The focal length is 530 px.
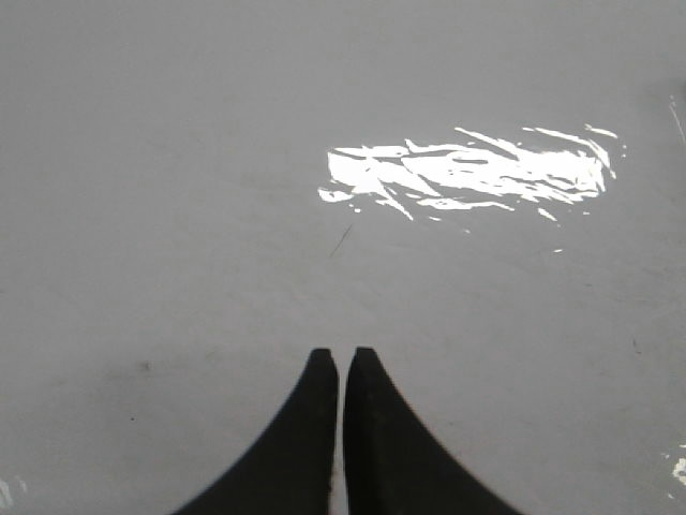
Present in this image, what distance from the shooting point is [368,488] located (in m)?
0.07

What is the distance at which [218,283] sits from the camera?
0.21m

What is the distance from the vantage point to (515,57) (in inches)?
10.25

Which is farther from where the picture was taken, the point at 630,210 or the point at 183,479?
the point at 630,210

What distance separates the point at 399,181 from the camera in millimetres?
230

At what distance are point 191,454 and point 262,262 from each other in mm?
73

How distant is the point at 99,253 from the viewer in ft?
0.68

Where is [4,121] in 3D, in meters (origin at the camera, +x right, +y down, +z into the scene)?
(-0.142, -0.048, 0.223)

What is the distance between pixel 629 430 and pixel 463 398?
65 millimetres

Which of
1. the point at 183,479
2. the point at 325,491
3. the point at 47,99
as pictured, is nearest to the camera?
the point at 325,491

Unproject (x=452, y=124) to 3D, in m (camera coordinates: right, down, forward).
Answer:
(0.050, -0.051, 0.243)

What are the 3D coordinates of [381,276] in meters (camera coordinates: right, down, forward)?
(0.015, 0.016, 0.214)

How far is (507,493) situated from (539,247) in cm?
9.7

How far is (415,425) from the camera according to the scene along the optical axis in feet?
0.27

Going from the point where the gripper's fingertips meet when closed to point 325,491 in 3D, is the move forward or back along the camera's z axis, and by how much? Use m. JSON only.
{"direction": "back", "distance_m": 0.049}

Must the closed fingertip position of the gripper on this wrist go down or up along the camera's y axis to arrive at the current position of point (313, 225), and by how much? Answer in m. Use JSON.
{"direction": "up", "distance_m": 0.037}

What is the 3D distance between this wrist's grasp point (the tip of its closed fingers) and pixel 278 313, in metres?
0.09

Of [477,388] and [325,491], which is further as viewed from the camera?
[477,388]

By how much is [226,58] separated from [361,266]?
11.7 cm

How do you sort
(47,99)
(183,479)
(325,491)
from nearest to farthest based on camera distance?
(325,491) → (183,479) → (47,99)

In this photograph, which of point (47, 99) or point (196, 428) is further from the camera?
point (47, 99)

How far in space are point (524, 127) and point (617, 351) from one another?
10.5cm

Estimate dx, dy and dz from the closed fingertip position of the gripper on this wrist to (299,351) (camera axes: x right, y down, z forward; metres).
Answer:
(-0.016, 0.010, 0.083)

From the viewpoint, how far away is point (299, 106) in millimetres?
239

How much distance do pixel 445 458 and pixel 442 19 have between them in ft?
0.78

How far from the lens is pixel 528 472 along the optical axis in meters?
0.19

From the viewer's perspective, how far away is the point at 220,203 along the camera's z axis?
218 millimetres
